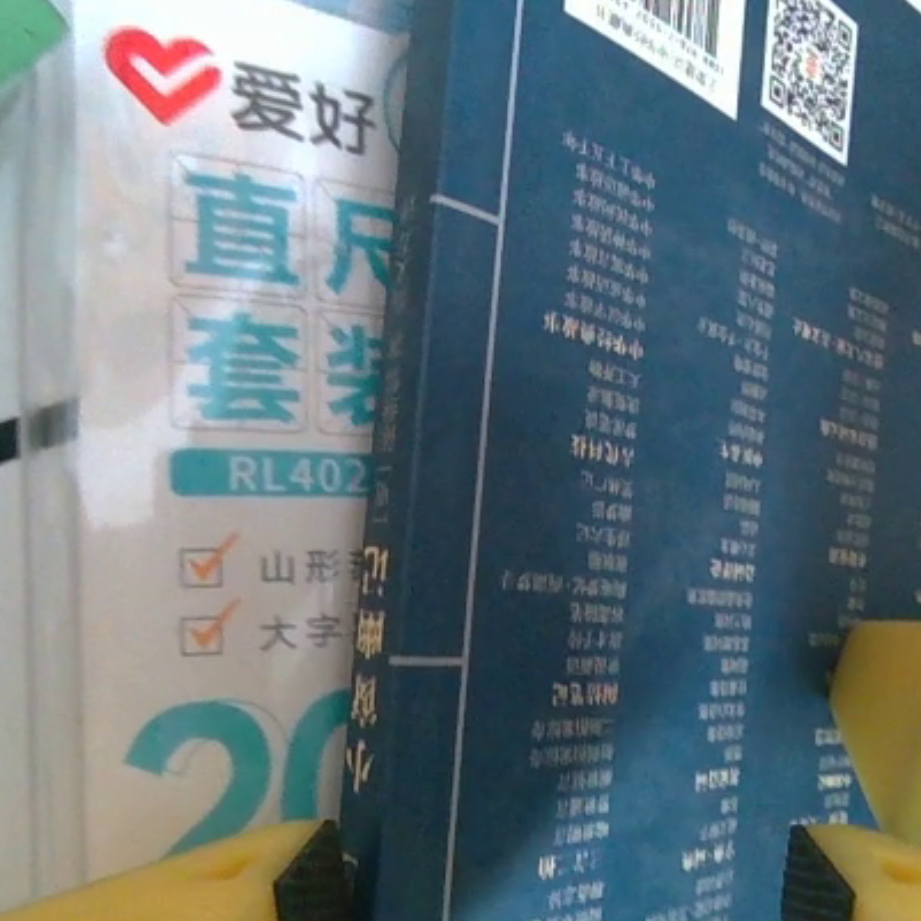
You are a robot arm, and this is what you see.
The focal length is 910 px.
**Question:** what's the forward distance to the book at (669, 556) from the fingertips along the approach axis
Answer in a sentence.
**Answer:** The fingertips would come level with the book at (669, 556) after a forward move of 4.0 centimeters.

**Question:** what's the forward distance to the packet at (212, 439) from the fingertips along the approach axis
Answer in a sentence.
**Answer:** The fingertips would come level with the packet at (212, 439) after a forward move of 2.7 centimeters.

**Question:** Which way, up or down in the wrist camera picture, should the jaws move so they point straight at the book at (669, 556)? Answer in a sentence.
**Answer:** To face the book at (669, 556) head-on, the arm should shift in its camera frame up.

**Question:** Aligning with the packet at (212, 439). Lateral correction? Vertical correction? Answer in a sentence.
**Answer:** The lateral and vertical move bringing the gripper in line with the packet at (212, 439) is 4.0 centimeters to the left and 3.7 centimeters up.

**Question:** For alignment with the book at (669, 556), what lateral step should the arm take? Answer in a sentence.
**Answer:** The horizontal offset in the image from the tool tip to the book at (669, 556) is 1.5 centimeters to the right.

